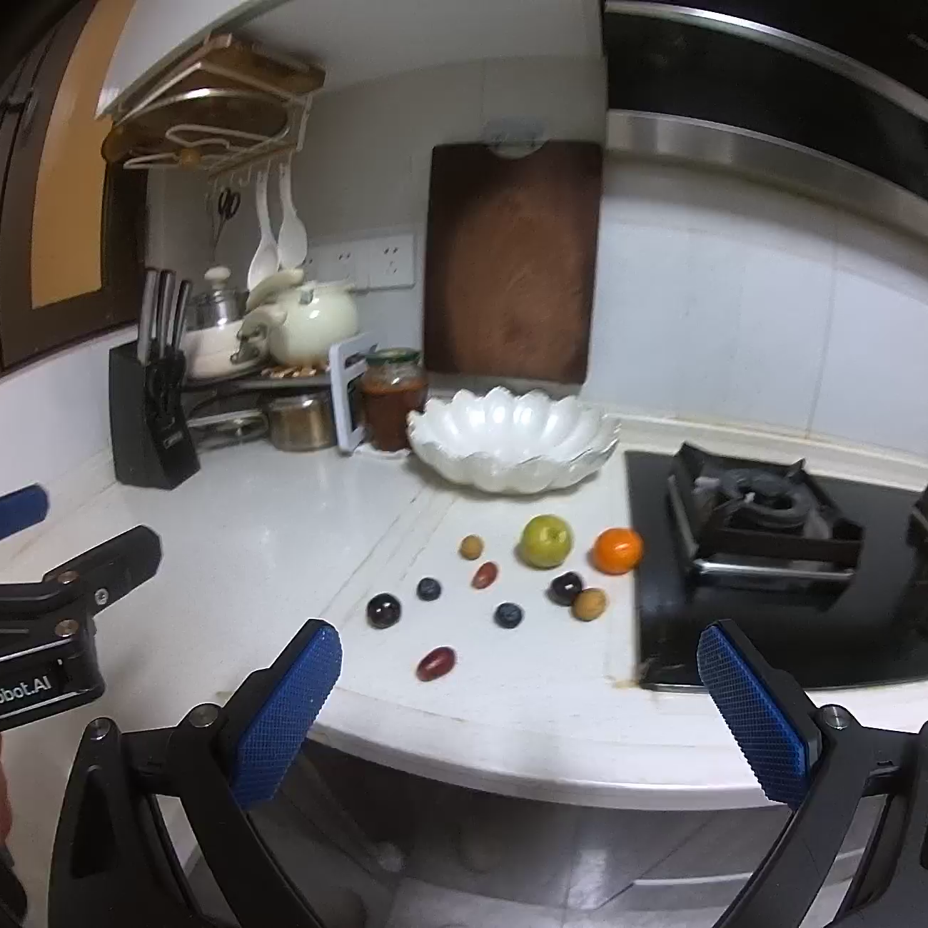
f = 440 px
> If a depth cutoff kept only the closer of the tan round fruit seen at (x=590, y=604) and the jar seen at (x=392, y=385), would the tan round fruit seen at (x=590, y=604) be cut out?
No.
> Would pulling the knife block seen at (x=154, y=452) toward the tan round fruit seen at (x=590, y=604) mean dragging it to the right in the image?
Yes.
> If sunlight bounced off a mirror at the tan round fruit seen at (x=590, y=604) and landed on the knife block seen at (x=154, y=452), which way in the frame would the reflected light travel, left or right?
Left.
